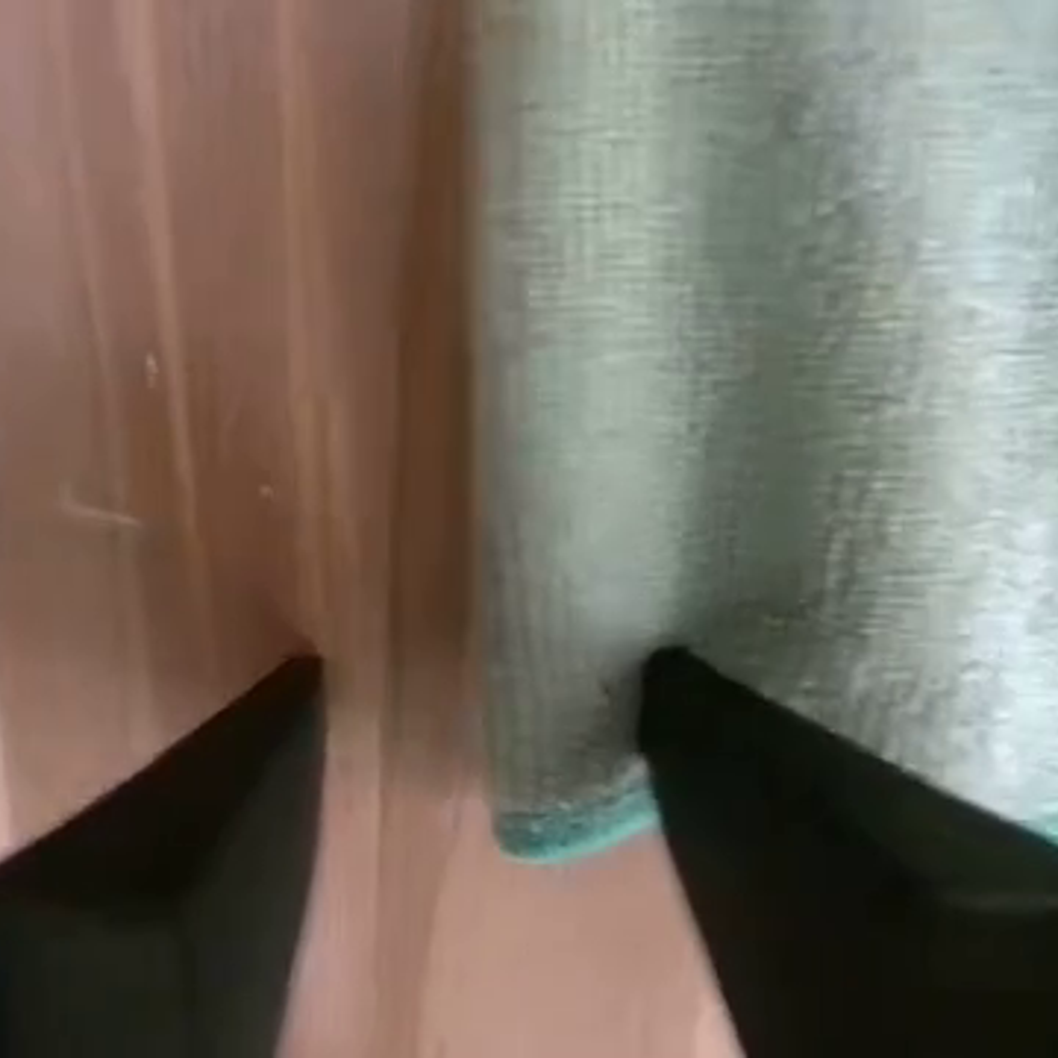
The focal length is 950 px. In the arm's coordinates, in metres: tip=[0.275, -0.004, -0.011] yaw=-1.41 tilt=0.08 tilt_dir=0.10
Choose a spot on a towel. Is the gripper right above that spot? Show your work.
Towel: pixel (900, 365)
Going straight down, the gripper lands at: (497, 687)
Offset right in the image ≈ 0.042 m
Offset up in the image ≈ 0.038 m
Image right, in the arm's axes = (cos(yaw), sin(yaw)) = (cos(-1.41), sin(-1.41)) = (0.160, -0.987)
Image up, in the arm's axes = (-sin(yaw), cos(yaw)) = (0.987, 0.160)
Move = offset right · image right + offset up · image up = 0.042 · (0.160, -0.987) + 0.038 · (0.987, 0.160) = (0.044, -0.035) m
Goal = tip + move = (0.275, -0.004) + (0.044, -0.035) = (0.319, -0.039) m
Length of the move = √(0.044² + (-0.035)²) = 0.056 m
Lined up (within 0.02 m)? 0.056 ≥ 0.02, so no
